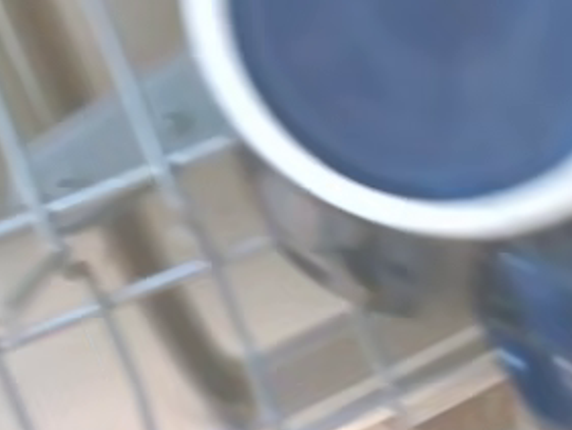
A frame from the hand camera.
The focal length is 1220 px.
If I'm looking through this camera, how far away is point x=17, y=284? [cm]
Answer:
About 54.6 centimetres
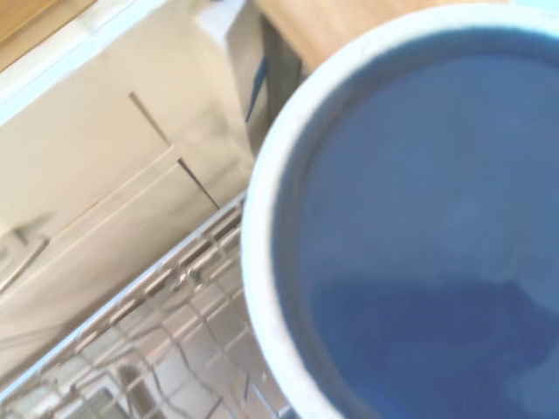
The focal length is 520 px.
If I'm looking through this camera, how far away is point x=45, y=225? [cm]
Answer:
About 39.5 centimetres
